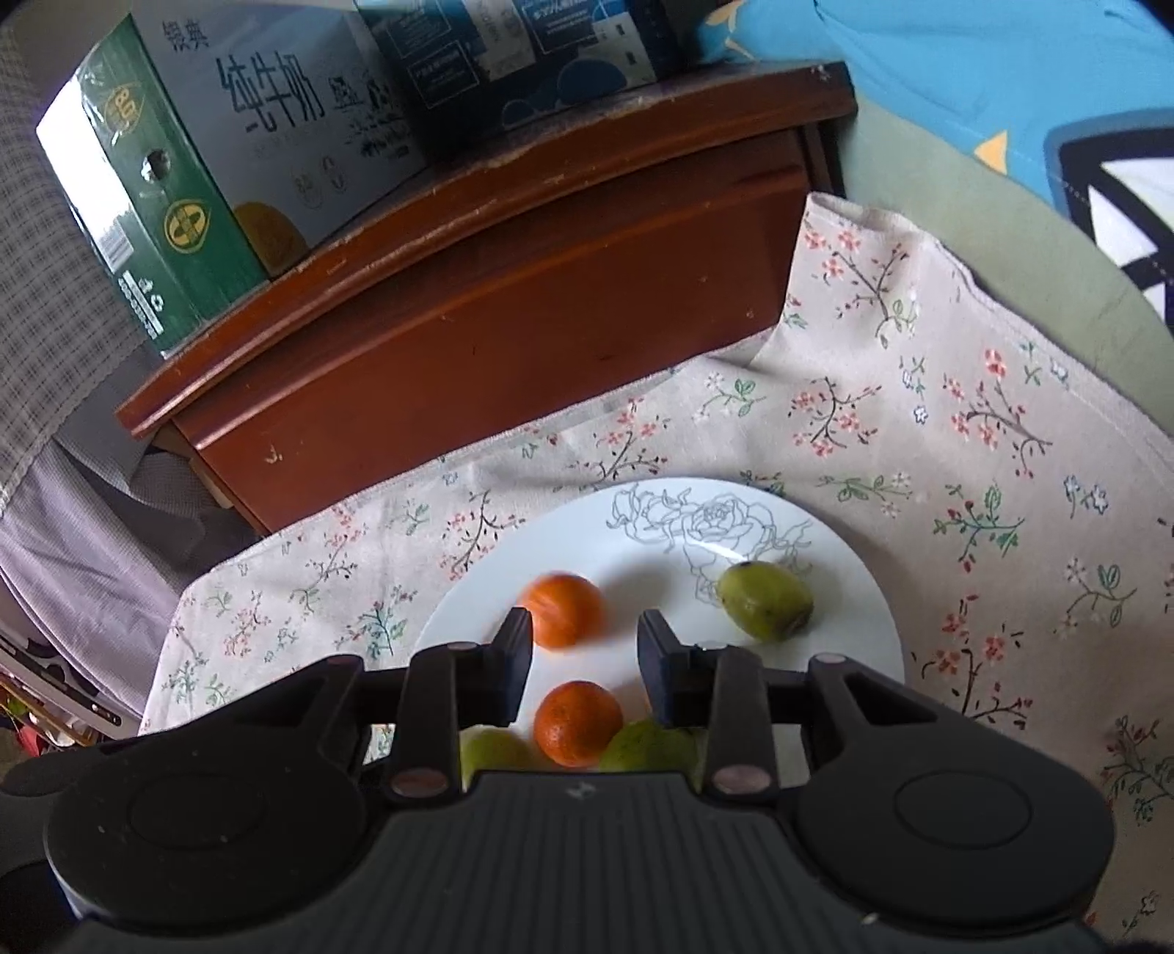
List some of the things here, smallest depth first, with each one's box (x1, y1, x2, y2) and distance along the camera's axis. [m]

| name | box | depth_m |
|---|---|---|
| green fruit | [598, 718, 697, 777] | 0.157 |
| orange fruit | [533, 680, 624, 768] | 0.173 |
| green fruit | [460, 728, 534, 789] | 0.176 |
| green fruit | [717, 561, 814, 641] | 0.179 |
| orange fruit | [519, 573, 605, 649] | 0.211 |
| white plate | [417, 478, 903, 784] | 0.240 |
| brown wooden cabinet | [120, 65, 854, 531] | 0.260 |
| dark blue box | [357, 0, 684, 157] | 0.365 |

